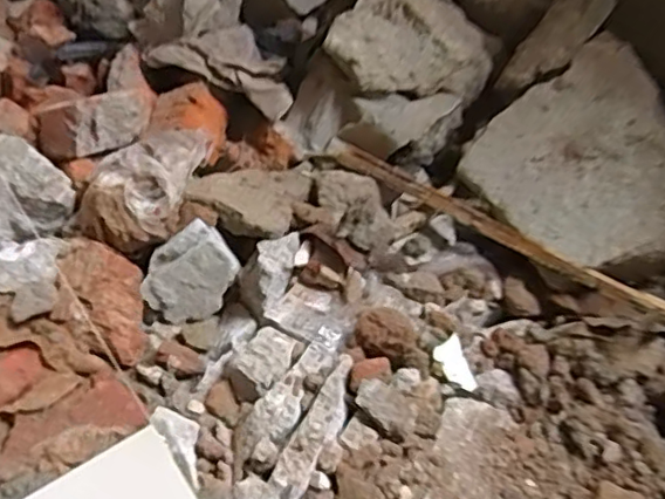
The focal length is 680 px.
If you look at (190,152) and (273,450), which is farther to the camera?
(190,152)

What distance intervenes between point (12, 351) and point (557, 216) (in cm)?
37.4

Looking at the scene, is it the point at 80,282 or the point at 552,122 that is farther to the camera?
the point at 552,122

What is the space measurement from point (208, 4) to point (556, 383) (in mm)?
426

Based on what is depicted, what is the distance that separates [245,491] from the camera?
14.82 inches

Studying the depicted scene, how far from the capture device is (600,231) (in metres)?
0.469

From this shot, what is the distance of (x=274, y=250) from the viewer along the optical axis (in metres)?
0.479

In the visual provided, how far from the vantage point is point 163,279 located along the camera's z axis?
0.476 meters

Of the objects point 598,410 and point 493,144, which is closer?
point 598,410

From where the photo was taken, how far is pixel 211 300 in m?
0.496

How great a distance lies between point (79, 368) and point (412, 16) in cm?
35.9

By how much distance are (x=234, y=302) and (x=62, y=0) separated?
33.6 cm

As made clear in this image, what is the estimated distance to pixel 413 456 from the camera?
0.399 m

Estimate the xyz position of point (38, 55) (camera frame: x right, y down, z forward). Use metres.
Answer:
(-0.253, -0.167, 0.596)

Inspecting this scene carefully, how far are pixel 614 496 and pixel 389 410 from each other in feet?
0.464

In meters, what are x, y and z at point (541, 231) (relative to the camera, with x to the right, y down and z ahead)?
(0.150, -0.013, 0.485)

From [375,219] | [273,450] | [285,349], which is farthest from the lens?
[375,219]

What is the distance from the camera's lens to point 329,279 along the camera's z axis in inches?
18.49

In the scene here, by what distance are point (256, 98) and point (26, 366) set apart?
255 mm

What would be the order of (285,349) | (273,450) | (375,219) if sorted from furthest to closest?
(375,219) > (285,349) > (273,450)

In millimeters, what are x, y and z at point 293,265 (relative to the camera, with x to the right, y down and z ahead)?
(-27, 11, 476)

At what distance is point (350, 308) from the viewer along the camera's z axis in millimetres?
463

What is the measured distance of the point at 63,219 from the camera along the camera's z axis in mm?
522
